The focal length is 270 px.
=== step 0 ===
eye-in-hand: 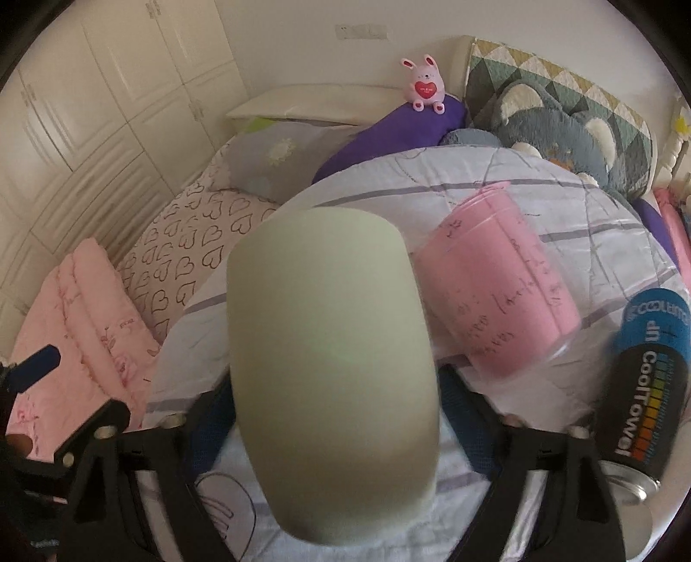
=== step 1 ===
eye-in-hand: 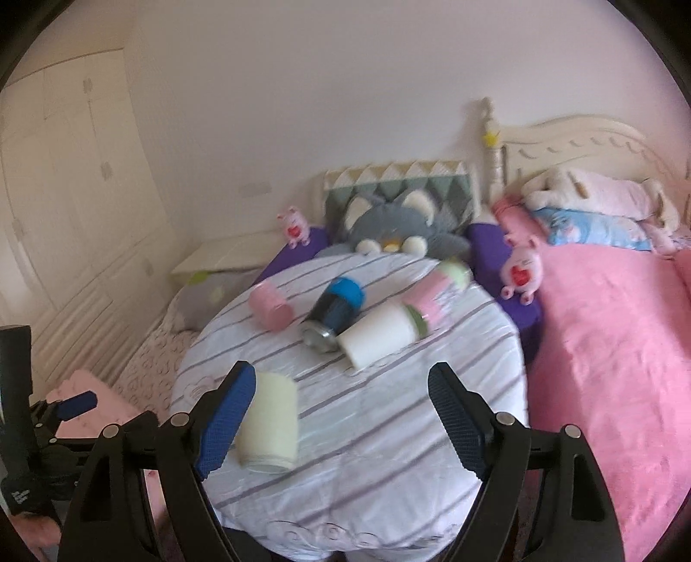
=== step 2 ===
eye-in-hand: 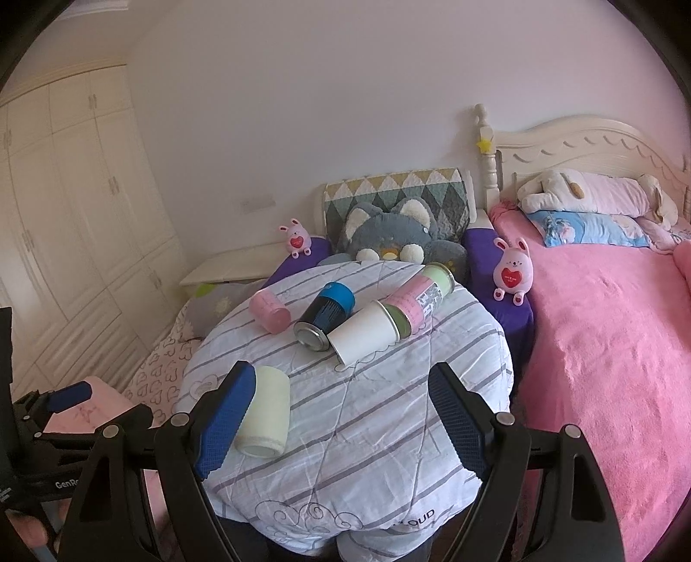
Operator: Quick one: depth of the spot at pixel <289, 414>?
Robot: 32.1 cm
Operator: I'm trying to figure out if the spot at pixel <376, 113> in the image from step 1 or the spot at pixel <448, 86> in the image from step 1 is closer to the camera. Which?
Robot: the spot at pixel <448, 86> in the image from step 1
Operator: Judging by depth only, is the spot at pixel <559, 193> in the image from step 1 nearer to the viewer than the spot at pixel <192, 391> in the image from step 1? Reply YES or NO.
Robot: NO
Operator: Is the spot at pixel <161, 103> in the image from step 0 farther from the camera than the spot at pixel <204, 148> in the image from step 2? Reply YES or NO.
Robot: NO
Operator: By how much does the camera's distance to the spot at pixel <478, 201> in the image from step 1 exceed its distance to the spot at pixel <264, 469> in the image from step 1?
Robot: 74.3 cm
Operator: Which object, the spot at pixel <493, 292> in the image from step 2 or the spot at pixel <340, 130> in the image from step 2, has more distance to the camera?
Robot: the spot at pixel <340, 130> in the image from step 2
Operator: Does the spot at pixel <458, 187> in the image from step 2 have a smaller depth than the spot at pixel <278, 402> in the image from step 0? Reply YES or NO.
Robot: NO
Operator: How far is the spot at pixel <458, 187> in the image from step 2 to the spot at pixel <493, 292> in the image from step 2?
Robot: 60.5 cm
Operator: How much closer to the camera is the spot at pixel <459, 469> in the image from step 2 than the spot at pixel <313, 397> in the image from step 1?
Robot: 10.7 cm
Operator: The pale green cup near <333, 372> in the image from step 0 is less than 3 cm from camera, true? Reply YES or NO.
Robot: NO
